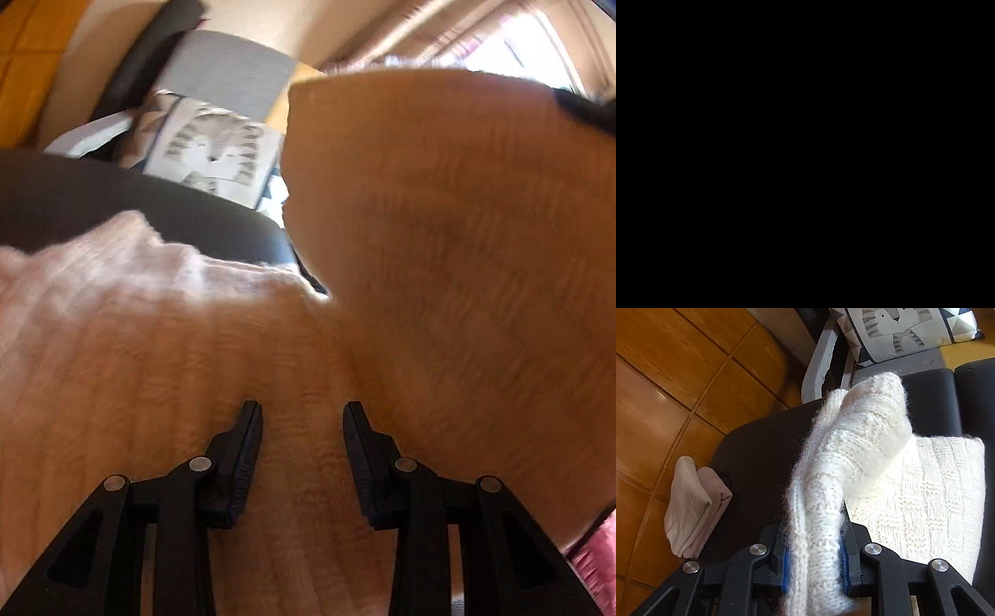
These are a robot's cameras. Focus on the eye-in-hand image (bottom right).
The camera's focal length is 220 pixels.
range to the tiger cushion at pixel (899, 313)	57 centimeters.
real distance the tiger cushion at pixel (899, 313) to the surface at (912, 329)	7 centimeters.
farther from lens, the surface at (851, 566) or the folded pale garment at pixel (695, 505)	The folded pale garment at pixel (695, 505).
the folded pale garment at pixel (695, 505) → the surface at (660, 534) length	37 centimeters.
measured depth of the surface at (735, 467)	70 centimeters.
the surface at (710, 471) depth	68 centimeters.
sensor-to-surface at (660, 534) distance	72 centimeters.
